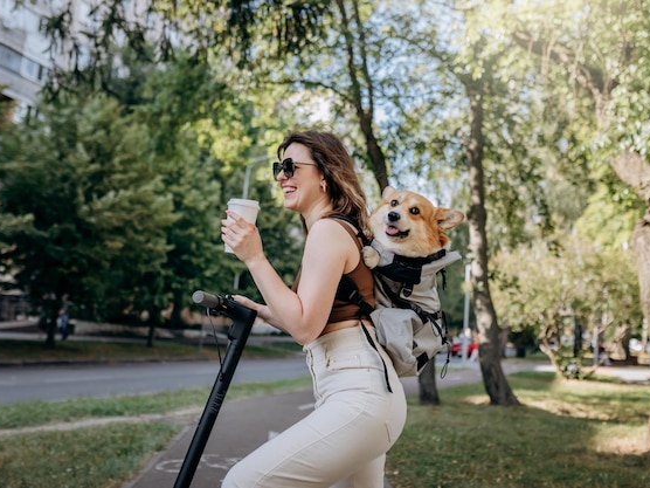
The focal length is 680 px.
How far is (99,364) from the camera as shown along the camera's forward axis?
76.1ft

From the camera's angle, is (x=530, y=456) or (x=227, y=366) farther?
(x=530, y=456)

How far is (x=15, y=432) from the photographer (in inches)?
329

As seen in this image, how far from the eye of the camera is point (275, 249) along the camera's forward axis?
35489 mm

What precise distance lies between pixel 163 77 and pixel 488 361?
9.04 metres

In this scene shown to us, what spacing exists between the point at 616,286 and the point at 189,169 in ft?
58.2

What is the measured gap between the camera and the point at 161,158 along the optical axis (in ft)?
45.2

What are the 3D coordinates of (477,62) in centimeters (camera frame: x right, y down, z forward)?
(216, -257, 972)

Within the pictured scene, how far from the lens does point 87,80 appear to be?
8.70m

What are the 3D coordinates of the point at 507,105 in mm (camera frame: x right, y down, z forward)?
(3881, -2928, 14553)

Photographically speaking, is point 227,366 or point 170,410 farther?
point 170,410

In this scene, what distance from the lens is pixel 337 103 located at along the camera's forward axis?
13757 mm

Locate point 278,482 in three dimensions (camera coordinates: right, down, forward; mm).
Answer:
(-139, 717, 2049)

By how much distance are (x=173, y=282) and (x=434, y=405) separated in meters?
17.6

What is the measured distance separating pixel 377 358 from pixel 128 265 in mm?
23130

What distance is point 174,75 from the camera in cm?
1307

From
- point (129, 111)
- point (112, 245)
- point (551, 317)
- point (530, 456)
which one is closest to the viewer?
point (530, 456)

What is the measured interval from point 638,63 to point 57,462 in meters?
7.24

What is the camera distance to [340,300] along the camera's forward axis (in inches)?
90.9

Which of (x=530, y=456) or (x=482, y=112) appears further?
(x=482, y=112)

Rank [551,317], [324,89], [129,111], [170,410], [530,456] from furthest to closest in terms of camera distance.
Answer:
[129,111]
[551,317]
[324,89]
[170,410]
[530,456]

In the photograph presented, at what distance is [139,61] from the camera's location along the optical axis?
9.08m

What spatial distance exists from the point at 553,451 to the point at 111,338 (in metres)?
28.5
